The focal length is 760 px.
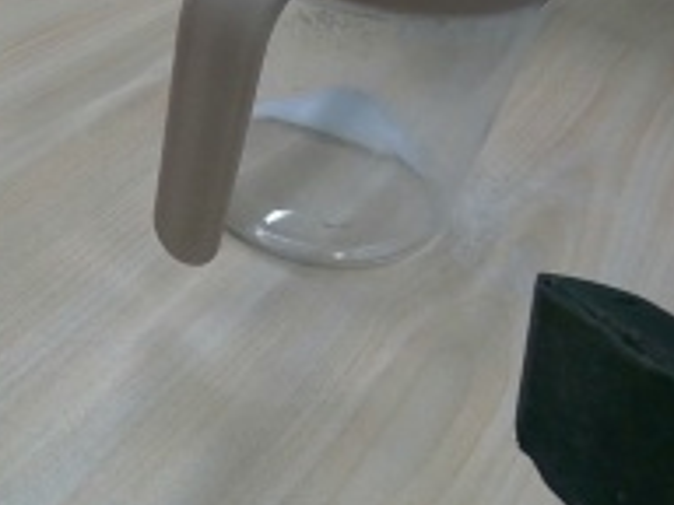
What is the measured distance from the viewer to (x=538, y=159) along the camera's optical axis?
26.7 cm

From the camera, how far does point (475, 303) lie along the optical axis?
214mm

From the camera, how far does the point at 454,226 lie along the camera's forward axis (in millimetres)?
234

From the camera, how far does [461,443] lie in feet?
0.597

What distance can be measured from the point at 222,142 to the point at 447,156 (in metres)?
0.068

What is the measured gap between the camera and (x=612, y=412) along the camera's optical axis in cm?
8.8

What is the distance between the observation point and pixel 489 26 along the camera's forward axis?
16.3 centimetres

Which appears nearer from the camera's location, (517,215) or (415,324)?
(415,324)

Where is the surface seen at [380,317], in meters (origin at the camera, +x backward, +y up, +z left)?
(-0.203, -0.017, -0.010)

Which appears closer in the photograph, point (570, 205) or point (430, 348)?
point (430, 348)

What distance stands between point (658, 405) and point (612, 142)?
0.216 metres

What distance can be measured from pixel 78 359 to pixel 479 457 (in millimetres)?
94

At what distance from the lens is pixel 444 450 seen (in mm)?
179

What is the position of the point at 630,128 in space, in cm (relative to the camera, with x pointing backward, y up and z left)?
(-29.2, 4.3, -10.0)

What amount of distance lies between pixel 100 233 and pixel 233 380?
57 millimetres

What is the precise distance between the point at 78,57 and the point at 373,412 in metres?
0.159

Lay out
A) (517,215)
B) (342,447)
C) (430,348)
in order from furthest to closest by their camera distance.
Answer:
(517,215) > (430,348) > (342,447)

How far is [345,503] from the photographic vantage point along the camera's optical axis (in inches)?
6.47

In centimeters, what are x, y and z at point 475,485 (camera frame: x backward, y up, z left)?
(-17.5, -5.1, -2.9)

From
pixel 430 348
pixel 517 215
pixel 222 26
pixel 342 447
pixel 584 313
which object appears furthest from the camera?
pixel 517 215

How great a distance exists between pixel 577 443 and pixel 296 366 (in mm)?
100

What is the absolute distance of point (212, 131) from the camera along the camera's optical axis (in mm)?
146

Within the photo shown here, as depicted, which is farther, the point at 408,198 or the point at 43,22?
the point at 43,22
